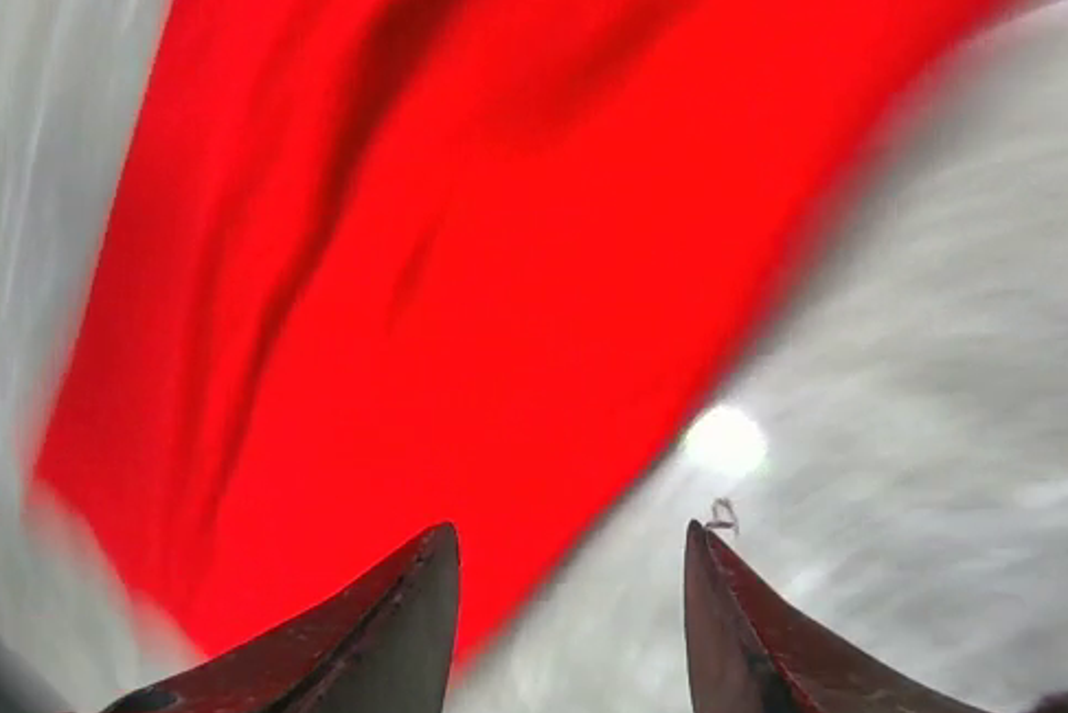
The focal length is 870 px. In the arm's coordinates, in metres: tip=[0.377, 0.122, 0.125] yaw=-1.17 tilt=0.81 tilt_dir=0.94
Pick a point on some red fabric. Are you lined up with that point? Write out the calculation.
Red fabric: at (472, 185)
Going straight down, the gripper lands at: (770, 433)
Offset right in the picture ≈ -0.094 m
Offset up in the picture ≈ 0.070 m
Picture right, in the arm's axes = (cos(yaw), sin(yaw)) = (cos(-1.17), sin(-1.17)) = (0.390, -0.921)
Picture up, in the arm's axes = (-sin(yaw), cos(yaw)) = (0.921, 0.390)
Move = offset right × picture right + offset up × picture up = -0.094 × (0.390, -0.921) + 0.070 × (0.921, 0.390) = (0.028, 0.114) m
New position = tip + move = (0.377, 0.122) + (0.028, 0.114) = (0.405, 0.236) m
Length of the move = √(0.028² + 0.114²) = 0.117 m
Lined up (within 0.02 m)? 0.117 ≥ 0.02, so no
